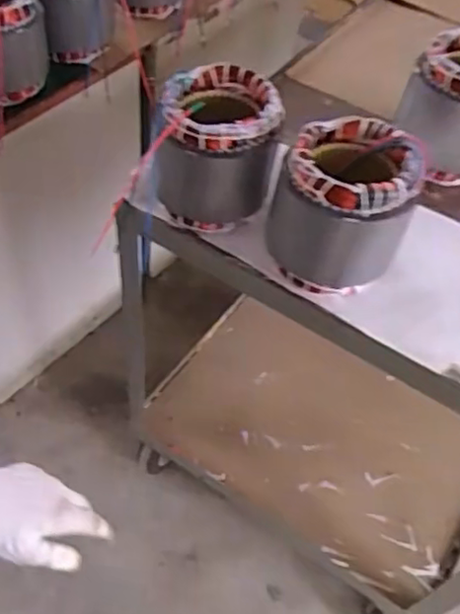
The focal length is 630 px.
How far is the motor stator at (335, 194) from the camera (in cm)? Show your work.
Opposite edges: (344, 117), (344, 292)
Physical size ≈ 20.6 cm
Size in the image = 292 - 117 = 175 px
Depth = focal length * physical size / size in the image = 630 * 20.6 / 175 = 74.2 cm
